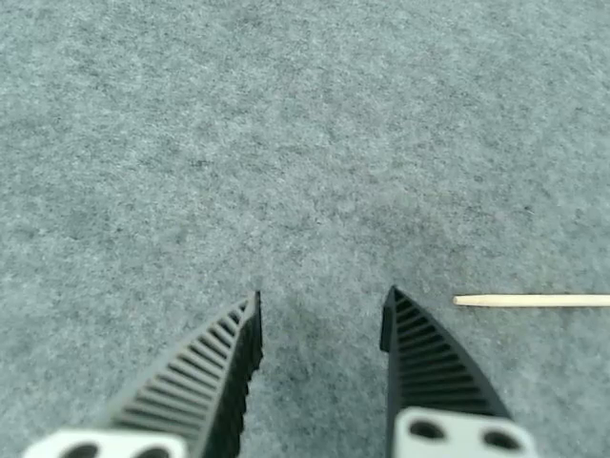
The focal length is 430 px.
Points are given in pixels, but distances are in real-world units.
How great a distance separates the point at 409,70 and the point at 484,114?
43 millimetres

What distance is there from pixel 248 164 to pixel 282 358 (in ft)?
0.268

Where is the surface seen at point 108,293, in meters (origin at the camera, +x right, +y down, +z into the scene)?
(-0.072, 0.023, 0.160)

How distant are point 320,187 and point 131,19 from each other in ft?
0.399

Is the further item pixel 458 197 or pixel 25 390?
pixel 458 197

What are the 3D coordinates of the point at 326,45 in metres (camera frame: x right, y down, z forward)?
(0.012, -0.092, 0.214)

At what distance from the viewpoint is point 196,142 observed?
0.611ft

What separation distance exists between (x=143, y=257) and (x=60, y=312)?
3.4cm

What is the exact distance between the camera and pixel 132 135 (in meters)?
0.183

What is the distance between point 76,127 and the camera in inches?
7.15

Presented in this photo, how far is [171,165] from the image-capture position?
0.181m

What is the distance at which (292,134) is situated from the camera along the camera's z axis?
193 millimetres

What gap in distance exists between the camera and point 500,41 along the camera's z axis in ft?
0.751

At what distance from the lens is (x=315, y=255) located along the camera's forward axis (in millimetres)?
175

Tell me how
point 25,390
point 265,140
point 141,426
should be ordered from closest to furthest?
1. point 141,426
2. point 25,390
3. point 265,140

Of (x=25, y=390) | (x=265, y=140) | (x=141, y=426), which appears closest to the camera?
(x=141, y=426)

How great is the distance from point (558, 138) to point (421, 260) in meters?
0.099

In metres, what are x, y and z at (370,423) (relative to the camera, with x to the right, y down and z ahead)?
(0.024, 0.069, 0.156)

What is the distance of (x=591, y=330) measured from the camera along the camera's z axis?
179 millimetres

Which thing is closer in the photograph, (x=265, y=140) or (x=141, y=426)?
(x=141, y=426)

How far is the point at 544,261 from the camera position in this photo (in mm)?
187

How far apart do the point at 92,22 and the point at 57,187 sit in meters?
0.085

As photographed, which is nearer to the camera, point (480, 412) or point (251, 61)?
point (480, 412)
